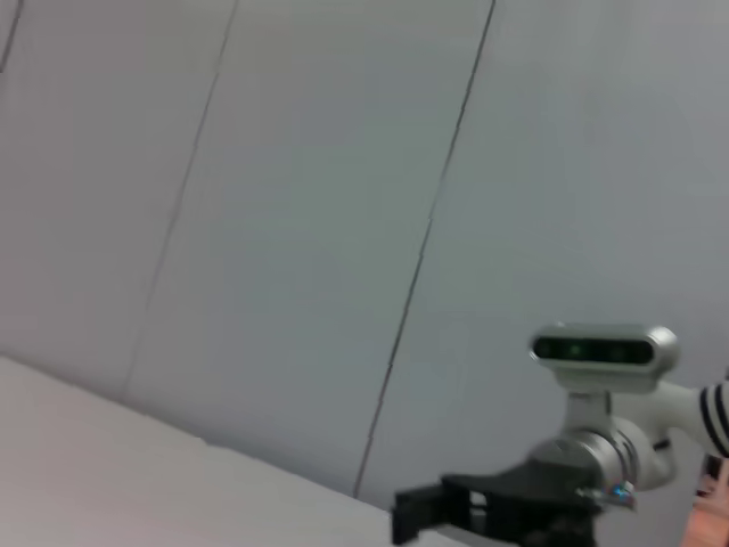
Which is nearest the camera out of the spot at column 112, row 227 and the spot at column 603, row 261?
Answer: spot at column 603, row 261
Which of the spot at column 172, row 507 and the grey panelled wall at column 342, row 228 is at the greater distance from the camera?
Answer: grey panelled wall at column 342, row 228
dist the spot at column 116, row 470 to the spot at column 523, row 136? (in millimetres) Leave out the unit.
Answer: 623
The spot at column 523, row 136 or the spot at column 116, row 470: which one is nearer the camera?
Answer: spot at column 116, row 470
